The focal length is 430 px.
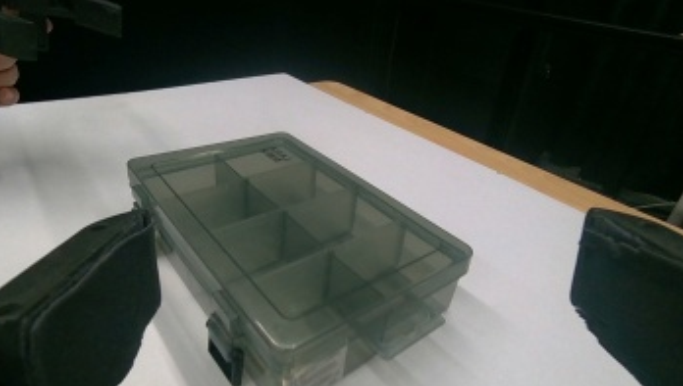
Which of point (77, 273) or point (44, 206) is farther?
point (44, 206)

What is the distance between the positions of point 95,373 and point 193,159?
0.271 metres

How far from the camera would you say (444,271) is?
0.757 ft

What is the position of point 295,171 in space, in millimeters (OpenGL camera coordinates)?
(-35, 16, -326)

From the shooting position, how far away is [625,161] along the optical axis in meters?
1.788

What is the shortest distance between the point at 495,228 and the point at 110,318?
33.2 cm

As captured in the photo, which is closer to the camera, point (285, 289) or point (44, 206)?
point (285, 289)

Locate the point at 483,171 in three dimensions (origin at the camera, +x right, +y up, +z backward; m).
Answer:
(0.147, 0.022, -0.446)

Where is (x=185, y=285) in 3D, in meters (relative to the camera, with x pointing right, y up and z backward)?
(-0.096, -0.056, -0.257)

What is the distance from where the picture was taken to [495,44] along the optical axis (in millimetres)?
1430

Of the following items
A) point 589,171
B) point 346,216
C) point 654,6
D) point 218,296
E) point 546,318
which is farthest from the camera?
point 589,171

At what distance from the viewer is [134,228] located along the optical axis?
0.254 ft

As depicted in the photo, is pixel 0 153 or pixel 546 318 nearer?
pixel 546 318

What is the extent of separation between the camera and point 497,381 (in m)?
0.228

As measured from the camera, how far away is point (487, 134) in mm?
1560

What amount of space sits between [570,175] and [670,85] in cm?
50.4

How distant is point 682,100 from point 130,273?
2.056 m

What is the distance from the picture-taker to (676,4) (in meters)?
1.521

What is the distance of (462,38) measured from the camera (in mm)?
1473

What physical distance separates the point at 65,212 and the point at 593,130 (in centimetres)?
201.5

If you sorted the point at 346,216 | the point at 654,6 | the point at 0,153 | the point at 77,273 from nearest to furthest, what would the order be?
the point at 77,273
the point at 346,216
the point at 0,153
the point at 654,6

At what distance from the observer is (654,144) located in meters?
1.719

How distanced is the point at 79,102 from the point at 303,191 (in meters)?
0.343
